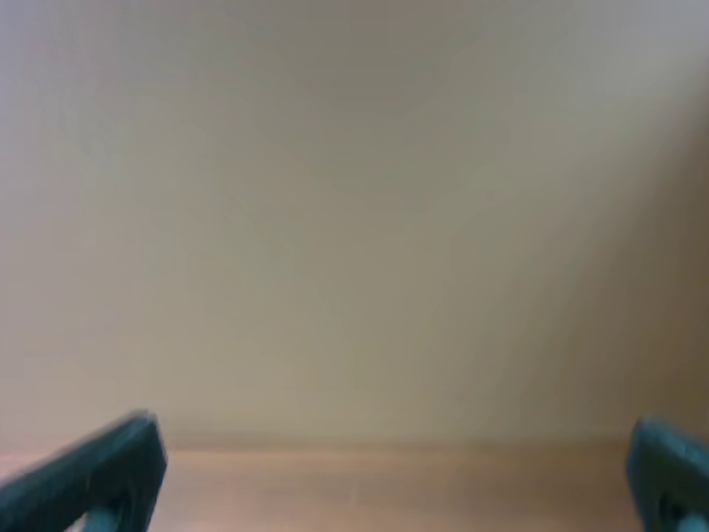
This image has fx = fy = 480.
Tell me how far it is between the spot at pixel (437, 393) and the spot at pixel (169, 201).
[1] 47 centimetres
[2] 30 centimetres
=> [1] 47 centimetres
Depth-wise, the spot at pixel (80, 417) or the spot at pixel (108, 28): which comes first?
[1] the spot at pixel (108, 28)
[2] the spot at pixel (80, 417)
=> [1] the spot at pixel (108, 28)
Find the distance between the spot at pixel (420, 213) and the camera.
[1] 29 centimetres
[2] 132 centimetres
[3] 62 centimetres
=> [3] 62 centimetres
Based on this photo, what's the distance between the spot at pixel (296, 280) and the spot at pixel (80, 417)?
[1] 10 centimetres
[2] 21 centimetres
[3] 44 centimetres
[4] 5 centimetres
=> [3] 44 centimetres
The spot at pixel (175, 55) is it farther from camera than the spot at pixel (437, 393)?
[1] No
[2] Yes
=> [1] No
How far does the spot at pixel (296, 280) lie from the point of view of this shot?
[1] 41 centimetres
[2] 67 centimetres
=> [2] 67 centimetres
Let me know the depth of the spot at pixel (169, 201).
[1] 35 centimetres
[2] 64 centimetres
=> [2] 64 centimetres
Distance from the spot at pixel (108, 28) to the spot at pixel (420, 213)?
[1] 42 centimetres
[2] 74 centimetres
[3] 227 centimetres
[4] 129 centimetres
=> [1] 42 centimetres
